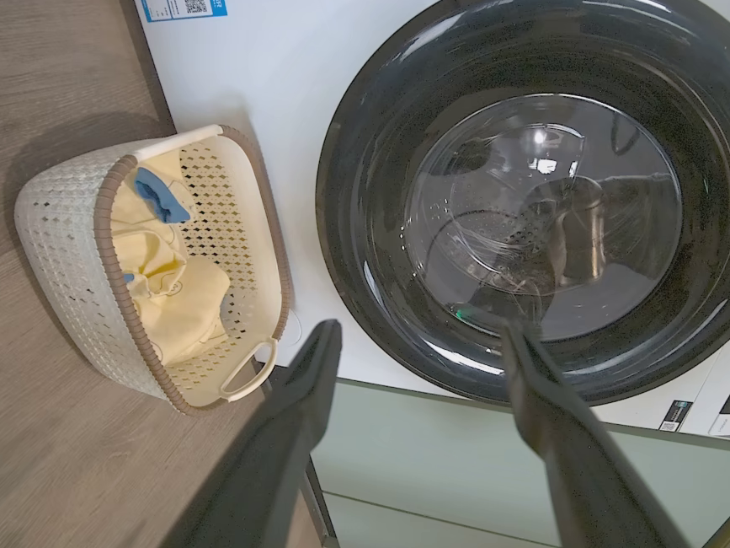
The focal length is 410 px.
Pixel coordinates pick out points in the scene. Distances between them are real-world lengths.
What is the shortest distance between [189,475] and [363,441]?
298 mm

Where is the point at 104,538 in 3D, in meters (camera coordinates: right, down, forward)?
(-0.330, 0.336, 0.557)

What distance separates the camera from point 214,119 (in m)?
0.525

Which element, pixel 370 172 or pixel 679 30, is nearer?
pixel 679 30

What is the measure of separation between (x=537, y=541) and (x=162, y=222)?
901mm

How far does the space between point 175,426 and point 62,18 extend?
53.2 centimetres

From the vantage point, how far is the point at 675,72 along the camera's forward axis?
31.1 cm

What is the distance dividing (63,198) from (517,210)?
44.8 cm

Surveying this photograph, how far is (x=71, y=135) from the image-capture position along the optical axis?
0.465 m

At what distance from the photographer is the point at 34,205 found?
15.58 inches

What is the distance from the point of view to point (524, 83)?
0.369 metres

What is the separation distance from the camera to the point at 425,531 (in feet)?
3.113

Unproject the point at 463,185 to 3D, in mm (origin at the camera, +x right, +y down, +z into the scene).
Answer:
(117, -105, 481)

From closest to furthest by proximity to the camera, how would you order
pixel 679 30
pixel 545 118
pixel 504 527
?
pixel 679 30 → pixel 545 118 → pixel 504 527

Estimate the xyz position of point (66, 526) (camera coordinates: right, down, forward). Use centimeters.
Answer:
(-34.4, 29.2, 51.0)

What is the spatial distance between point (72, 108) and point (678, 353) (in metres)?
0.720

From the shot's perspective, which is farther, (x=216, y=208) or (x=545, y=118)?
(x=216, y=208)

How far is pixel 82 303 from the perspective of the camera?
41.5 cm

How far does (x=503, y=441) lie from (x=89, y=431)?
0.573 meters

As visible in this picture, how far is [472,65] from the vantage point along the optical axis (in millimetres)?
362

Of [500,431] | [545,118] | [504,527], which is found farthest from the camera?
[504,527]

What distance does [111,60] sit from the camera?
1.645ft

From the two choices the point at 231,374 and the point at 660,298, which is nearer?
the point at 660,298
